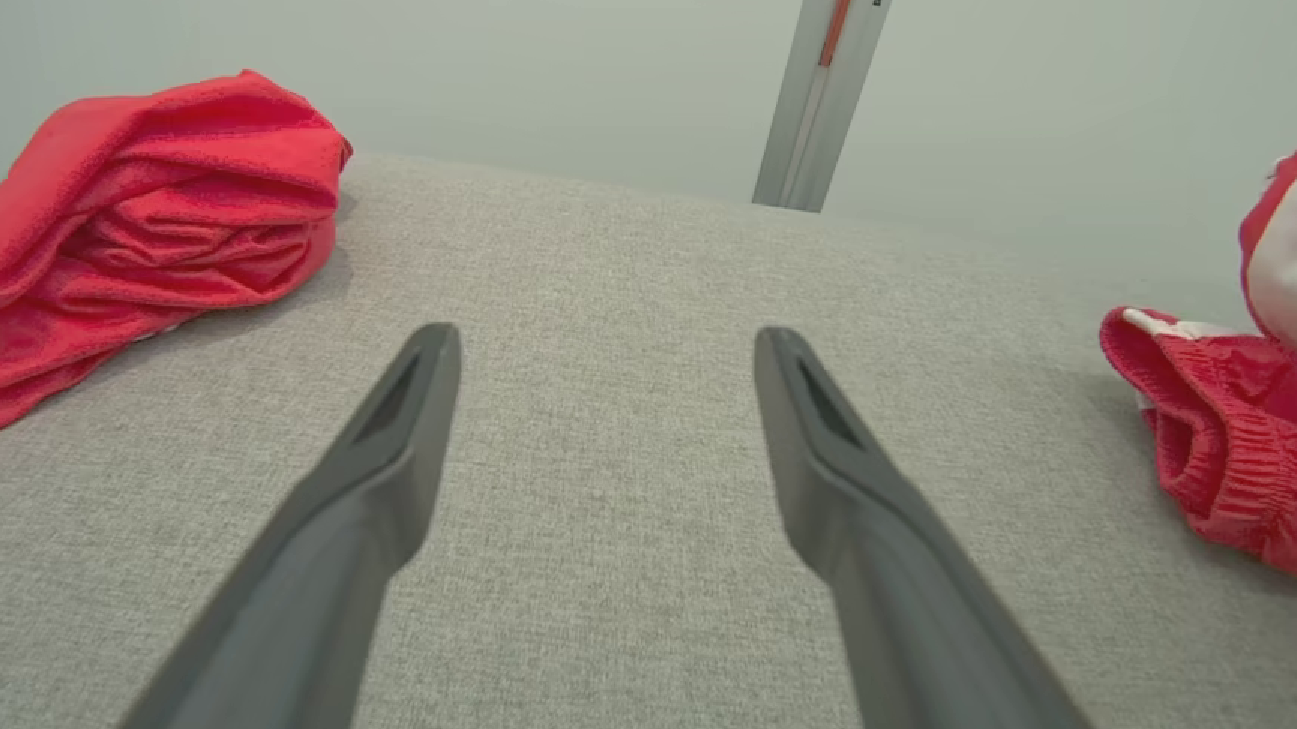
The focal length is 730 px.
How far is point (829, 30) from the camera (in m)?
0.716
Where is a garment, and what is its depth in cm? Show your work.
Location: (153, 219)
Edge pixels: (25, 148), (119, 350)
Apparent span = sqrt((119 - 25)^2 + (350 - 148)^2) = 223 px
True span ≈ 8.1 cm
Distance from the camera = focal length * true span / apparent span = 730 * 8.1 / 223 = 26.5 cm
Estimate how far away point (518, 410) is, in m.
0.273
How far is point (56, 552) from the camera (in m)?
0.208
